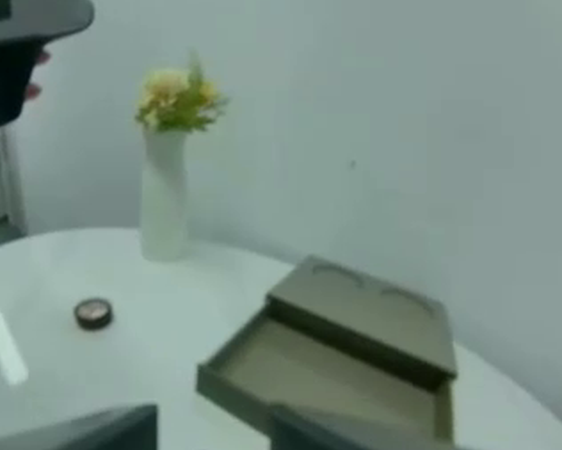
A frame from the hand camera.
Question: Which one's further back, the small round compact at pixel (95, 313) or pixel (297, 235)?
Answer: The farther one is pixel (297, 235).

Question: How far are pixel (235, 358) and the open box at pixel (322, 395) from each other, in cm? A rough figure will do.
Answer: Roughly 10 centimeters in a straight line.

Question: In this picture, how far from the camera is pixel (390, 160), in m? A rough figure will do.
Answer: Estimated at 0.45 meters.

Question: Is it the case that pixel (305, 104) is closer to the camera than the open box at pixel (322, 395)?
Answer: no

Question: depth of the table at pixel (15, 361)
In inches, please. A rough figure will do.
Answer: Approximately 6 inches.

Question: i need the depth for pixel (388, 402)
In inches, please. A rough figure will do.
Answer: I'd estimate 10 inches.

